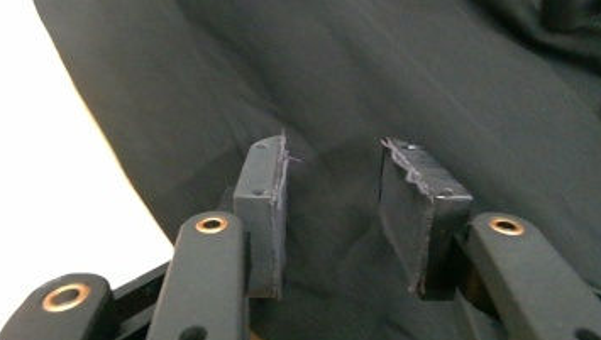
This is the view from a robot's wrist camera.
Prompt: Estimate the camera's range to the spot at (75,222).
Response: Somewhere near 4.1 inches.

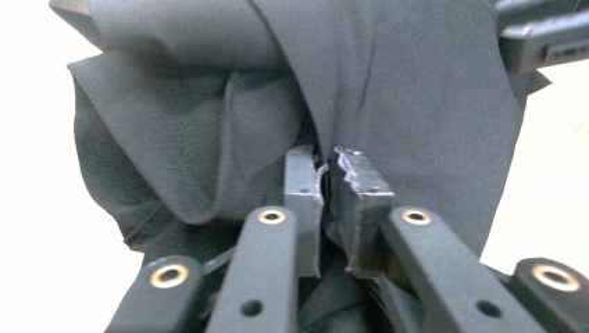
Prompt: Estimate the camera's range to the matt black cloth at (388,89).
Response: Somewhere near 5.0 inches.

